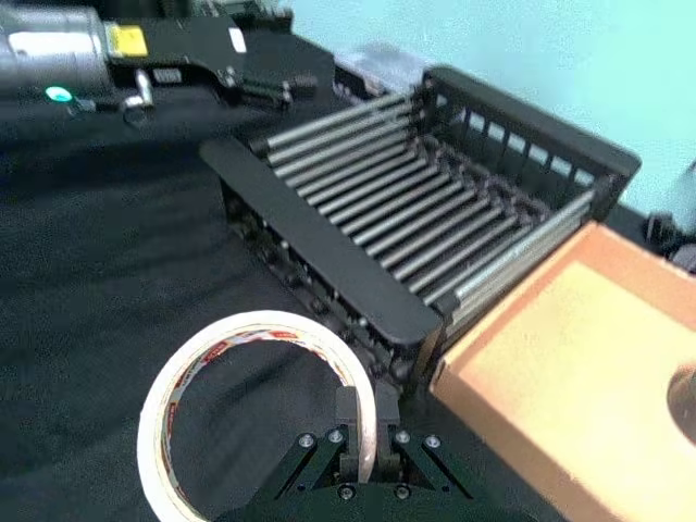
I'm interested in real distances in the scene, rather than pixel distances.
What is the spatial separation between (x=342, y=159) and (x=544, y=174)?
18.6 centimetres

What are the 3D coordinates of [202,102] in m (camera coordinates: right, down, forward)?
(-0.187, -0.208, 0.538)

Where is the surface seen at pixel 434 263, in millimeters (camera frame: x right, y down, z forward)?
(70, -3, 358)

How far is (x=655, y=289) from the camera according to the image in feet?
1.10

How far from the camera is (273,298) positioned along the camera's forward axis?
1.079ft

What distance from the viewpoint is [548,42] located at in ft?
1.40

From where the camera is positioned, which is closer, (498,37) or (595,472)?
(595,472)

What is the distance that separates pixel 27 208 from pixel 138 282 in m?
0.15

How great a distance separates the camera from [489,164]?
43.0 cm

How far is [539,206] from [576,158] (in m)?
0.06

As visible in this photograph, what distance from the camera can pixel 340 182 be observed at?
16.60 inches

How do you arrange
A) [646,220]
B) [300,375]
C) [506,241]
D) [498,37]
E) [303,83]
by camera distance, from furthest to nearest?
1. [498,37]
2. [646,220]
3. [506,241]
4. [303,83]
5. [300,375]

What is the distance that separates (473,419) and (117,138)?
0.46 meters

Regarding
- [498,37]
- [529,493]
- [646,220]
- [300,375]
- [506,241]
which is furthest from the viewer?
[498,37]

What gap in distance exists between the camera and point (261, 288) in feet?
1.10

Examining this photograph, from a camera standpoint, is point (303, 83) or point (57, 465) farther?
point (303, 83)

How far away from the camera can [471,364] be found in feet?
0.97

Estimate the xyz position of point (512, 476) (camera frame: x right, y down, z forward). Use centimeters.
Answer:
(9.4, 12.2, 24.7)

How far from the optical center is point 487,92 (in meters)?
0.40

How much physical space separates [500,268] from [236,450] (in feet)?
0.63

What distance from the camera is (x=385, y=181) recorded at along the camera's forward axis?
421mm

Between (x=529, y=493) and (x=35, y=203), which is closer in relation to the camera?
(x=529, y=493)

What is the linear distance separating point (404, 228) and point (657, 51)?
0.26 metres
